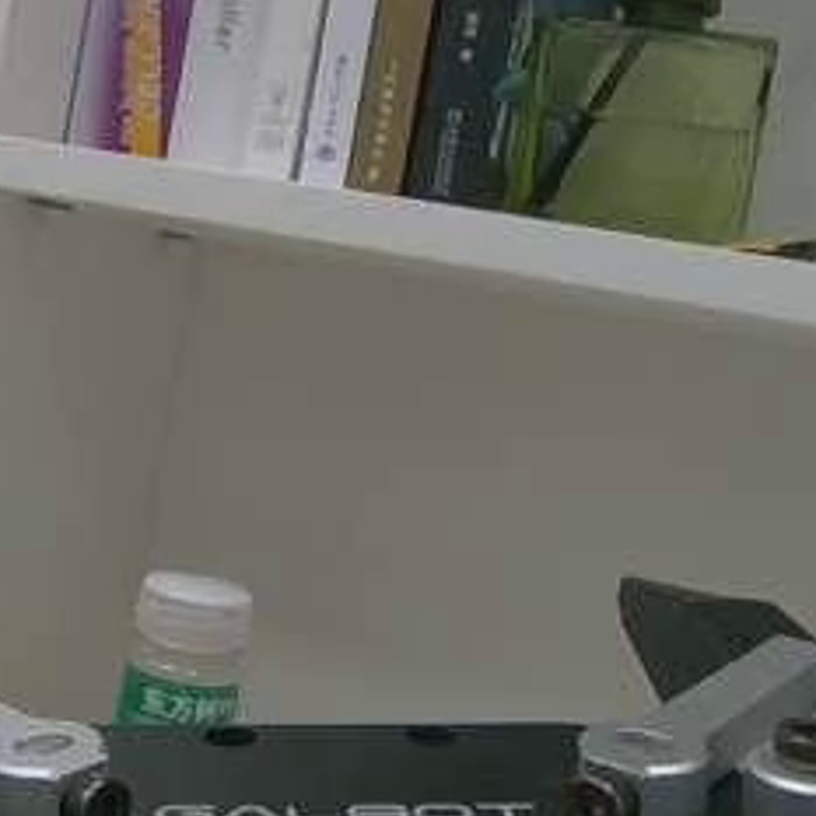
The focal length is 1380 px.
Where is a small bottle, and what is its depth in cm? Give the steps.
Location: (190, 646)
Edge pixels: (133, 645), (244, 660)
Size in the image = √((244 − 133)² + (660 − 645)²) = 112 px
Actual size ≈ 3.8 cm
Depth = focal length × actual size / size in the image = 1380 × 3.8 / 112 = 46.8 cm
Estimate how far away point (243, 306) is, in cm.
69.5
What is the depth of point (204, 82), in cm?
51.7
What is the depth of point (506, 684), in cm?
64.9
